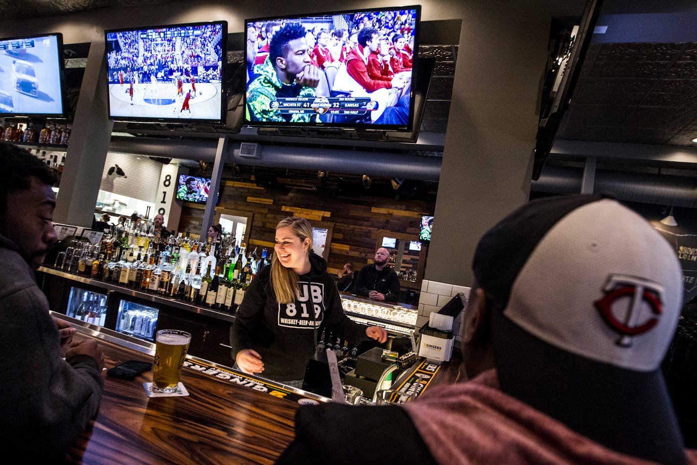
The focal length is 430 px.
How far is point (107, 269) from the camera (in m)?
4.15
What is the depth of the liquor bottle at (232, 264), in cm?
406.2
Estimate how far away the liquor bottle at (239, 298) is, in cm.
350.8
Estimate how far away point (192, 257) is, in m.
4.06
